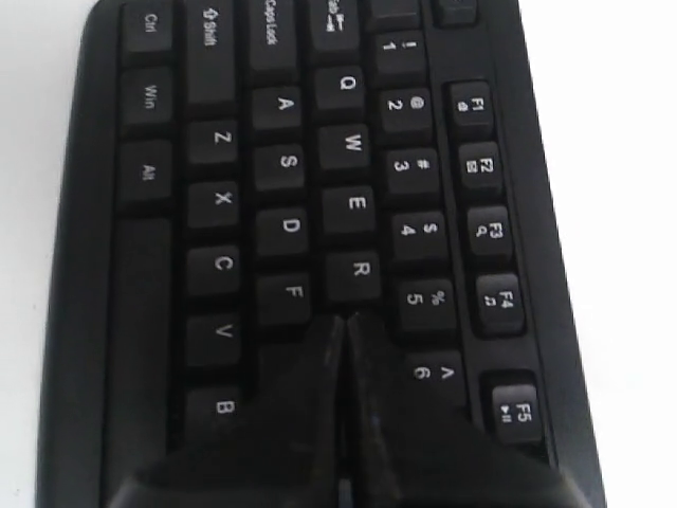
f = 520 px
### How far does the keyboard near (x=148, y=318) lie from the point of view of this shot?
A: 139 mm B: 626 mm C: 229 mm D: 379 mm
A

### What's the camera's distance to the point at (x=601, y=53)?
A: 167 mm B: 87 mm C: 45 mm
A

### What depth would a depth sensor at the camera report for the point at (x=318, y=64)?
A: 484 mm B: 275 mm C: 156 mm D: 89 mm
C

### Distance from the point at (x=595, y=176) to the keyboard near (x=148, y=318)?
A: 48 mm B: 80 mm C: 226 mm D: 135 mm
D

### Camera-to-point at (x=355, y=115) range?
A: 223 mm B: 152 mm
B

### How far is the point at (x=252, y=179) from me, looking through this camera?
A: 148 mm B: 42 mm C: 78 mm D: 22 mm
A

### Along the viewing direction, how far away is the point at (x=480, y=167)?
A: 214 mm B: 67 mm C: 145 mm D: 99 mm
C

